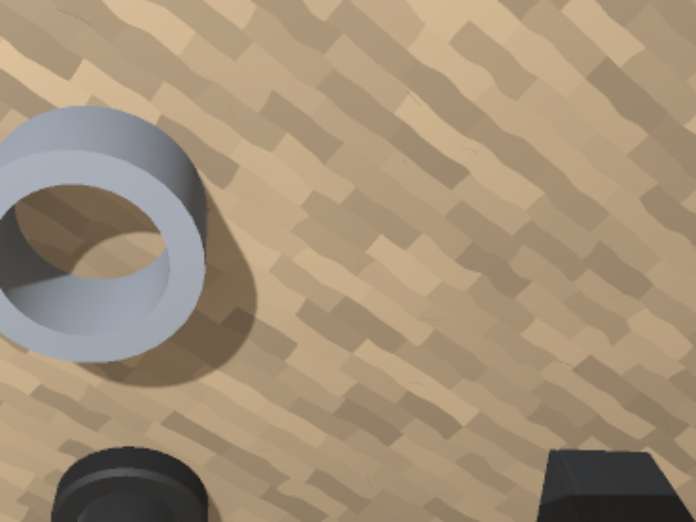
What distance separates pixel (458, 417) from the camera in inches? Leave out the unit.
19.6

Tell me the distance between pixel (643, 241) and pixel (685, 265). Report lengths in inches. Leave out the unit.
1.1

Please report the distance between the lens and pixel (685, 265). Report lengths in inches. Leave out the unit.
18.1

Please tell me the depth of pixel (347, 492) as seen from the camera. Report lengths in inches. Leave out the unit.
20.5

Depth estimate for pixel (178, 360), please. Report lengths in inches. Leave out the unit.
18.0

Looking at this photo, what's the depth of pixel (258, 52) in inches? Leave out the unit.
14.8

